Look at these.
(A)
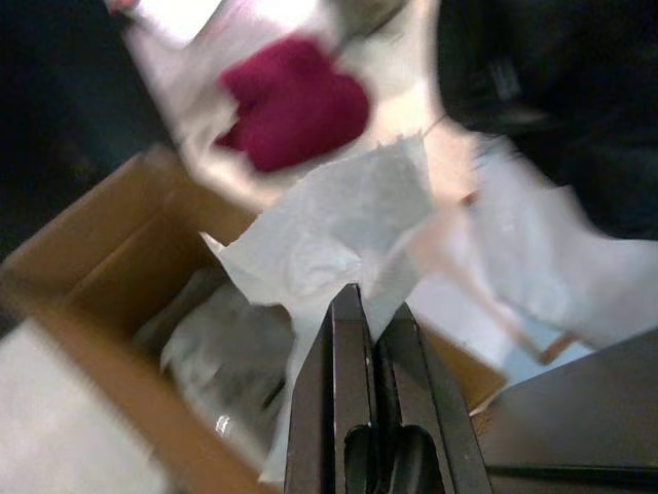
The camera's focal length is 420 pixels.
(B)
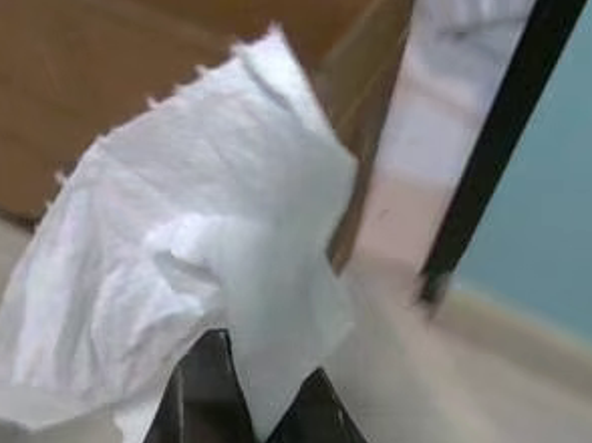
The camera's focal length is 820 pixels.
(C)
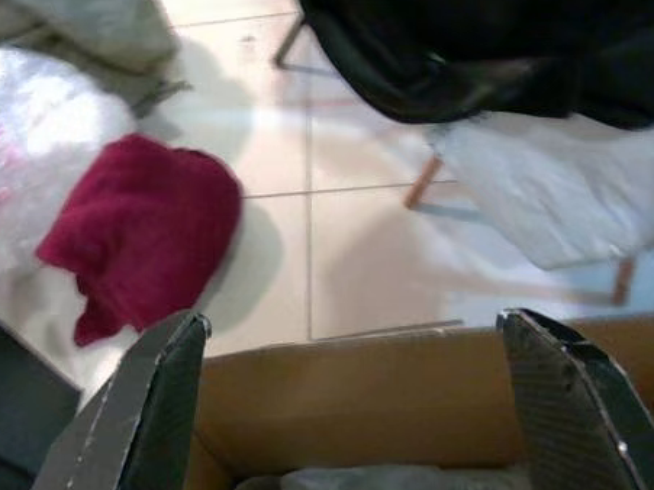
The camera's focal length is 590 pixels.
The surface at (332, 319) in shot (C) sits 899 millimetres from the camera.
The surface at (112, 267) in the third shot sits 852 millimetres from the camera.
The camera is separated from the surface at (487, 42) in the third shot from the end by 466 millimetres.
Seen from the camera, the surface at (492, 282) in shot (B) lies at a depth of 828 millimetres.
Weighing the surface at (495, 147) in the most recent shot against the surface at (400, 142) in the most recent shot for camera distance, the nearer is the surface at (495, 147) in the most recent shot.
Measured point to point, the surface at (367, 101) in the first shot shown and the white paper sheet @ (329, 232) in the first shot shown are 882 millimetres apart.
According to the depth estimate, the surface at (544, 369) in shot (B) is 862 millimetres from the camera.
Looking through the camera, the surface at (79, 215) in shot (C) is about 811 millimetres away.
